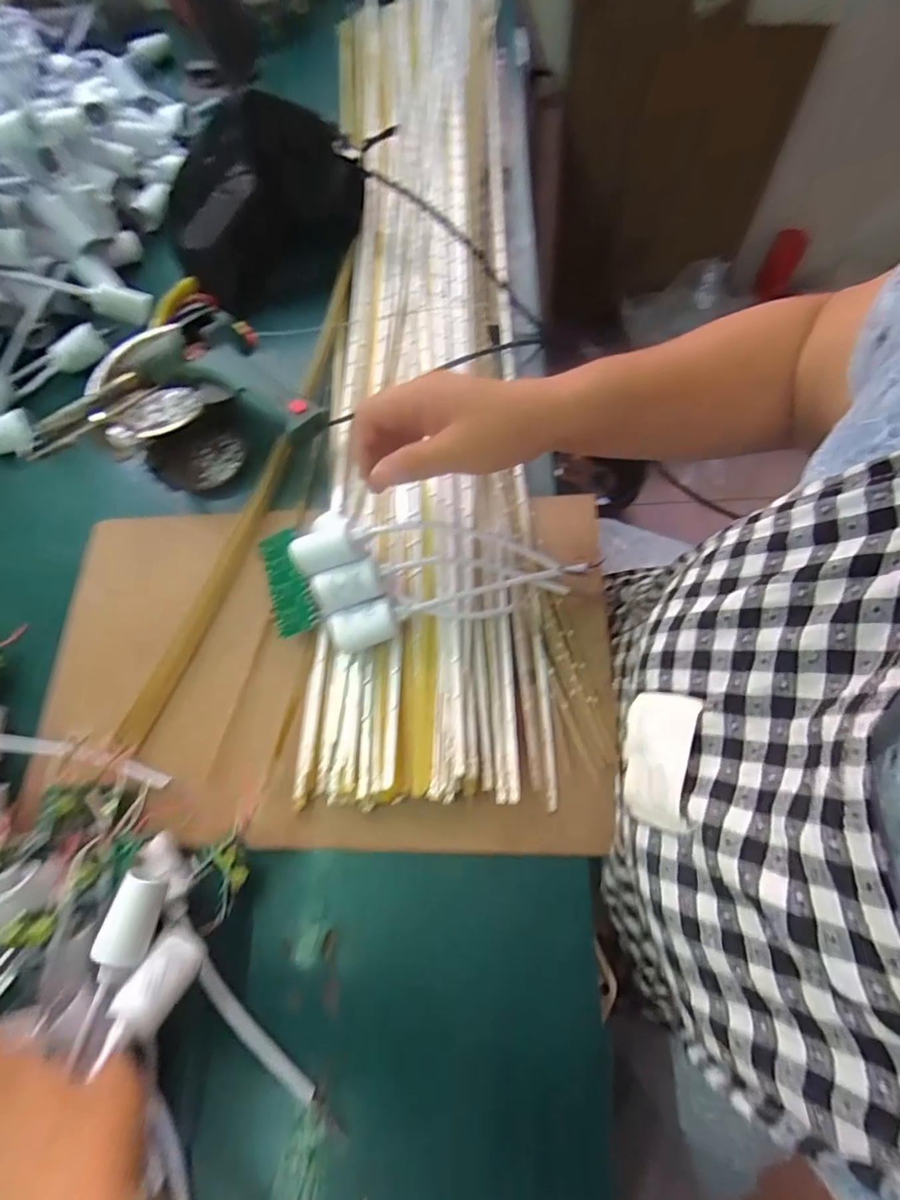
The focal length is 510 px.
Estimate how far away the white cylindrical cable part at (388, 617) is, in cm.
37.0
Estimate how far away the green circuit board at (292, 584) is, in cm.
39.3
